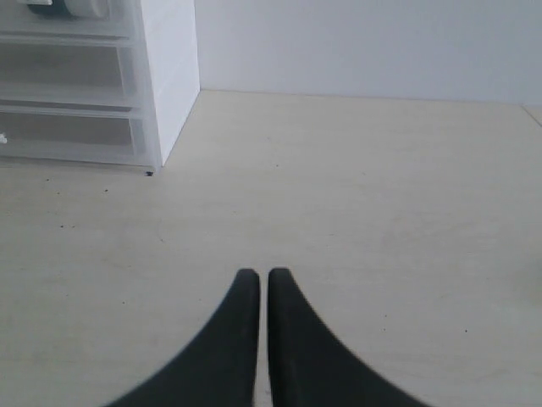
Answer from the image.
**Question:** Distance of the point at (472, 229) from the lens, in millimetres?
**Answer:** It's roughly 415 mm from the lens.

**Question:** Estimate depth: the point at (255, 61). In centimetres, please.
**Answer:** About 64.7 cm from the camera.

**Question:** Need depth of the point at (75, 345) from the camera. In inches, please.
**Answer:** Estimated at 11.7 in.

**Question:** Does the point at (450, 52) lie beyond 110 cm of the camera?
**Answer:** no

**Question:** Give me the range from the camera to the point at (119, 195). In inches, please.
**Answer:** Around 17.4 in.

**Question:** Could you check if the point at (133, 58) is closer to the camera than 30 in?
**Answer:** yes

